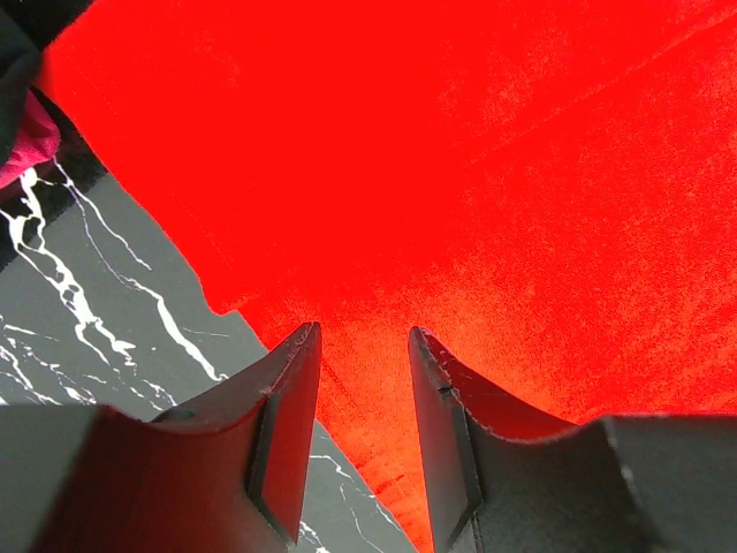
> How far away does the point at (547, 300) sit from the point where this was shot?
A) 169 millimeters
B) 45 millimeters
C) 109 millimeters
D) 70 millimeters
A) 169 millimeters
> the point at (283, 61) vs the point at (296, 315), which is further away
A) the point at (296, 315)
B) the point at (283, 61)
A) the point at (296, 315)
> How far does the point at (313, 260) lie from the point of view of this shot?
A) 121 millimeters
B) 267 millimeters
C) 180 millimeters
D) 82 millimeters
C) 180 millimeters
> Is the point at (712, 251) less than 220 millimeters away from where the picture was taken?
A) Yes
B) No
A) Yes
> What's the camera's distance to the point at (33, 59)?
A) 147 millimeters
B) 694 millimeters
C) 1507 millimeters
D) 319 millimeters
A) 147 millimeters
